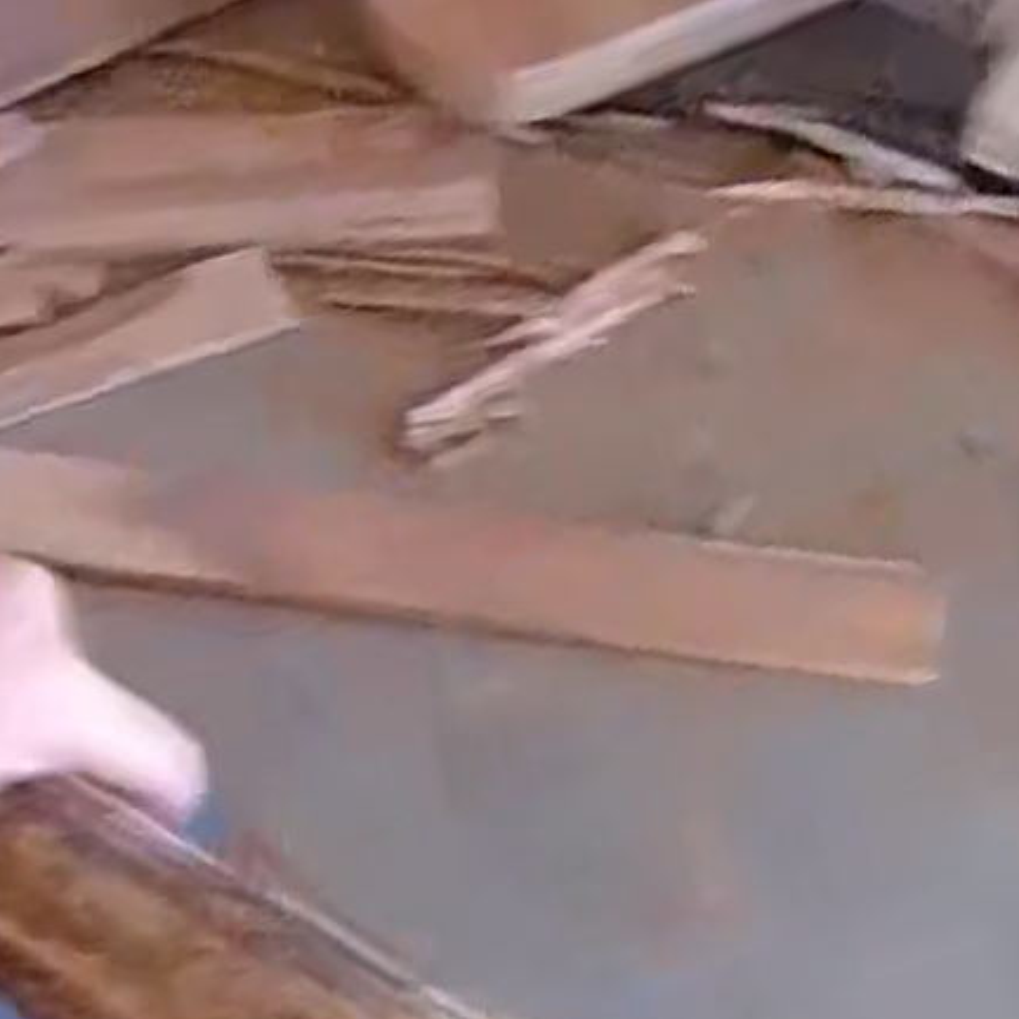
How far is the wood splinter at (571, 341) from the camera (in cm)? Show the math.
Edges: (404, 451), (703, 233)
Real size ~ 15.6 cm
Size in pixels = sqrt((703 - 404)**2 + (451 - 233)**2) = 370 px
Focal length ~ 1640 px
Depth = focal length * real size / size in pixels = 1640 * 15.6 / 370 = 69.1 cm
